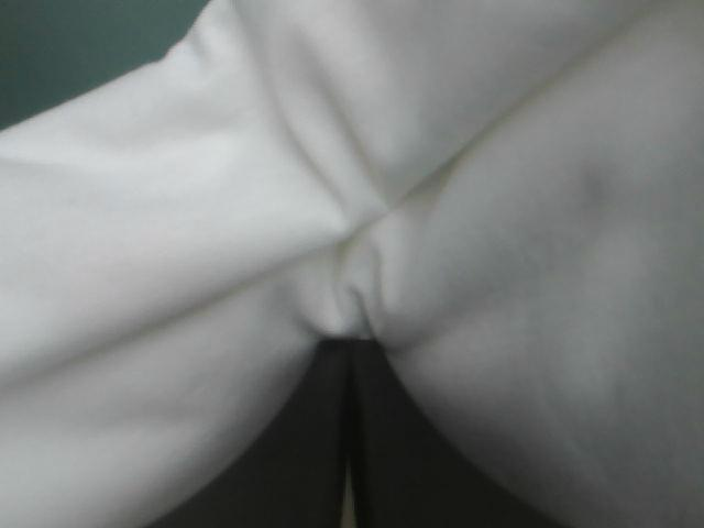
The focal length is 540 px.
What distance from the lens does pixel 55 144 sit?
11.6 centimetres

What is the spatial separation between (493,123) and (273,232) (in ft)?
0.181

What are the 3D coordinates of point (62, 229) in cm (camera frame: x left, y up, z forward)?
(5.9, 0.2, 11.3)

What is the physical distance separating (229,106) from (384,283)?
0.051 metres

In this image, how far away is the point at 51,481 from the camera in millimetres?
110

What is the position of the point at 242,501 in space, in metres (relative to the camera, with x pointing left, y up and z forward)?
(0.012, -0.030, 0.063)

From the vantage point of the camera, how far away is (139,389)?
113mm

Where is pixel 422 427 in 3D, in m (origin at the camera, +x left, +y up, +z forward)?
(-0.011, -0.029, 0.082)

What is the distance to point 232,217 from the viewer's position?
0.113 meters

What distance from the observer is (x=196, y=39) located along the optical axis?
4.69 inches

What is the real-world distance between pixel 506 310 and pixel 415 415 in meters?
0.044

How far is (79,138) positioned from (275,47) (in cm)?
4.6

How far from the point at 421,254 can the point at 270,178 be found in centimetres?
3.7

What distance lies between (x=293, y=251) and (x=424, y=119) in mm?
40

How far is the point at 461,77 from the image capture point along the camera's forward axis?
0.388 ft

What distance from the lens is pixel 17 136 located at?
115 millimetres

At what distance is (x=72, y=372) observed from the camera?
0.372 feet

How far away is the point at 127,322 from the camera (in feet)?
0.370
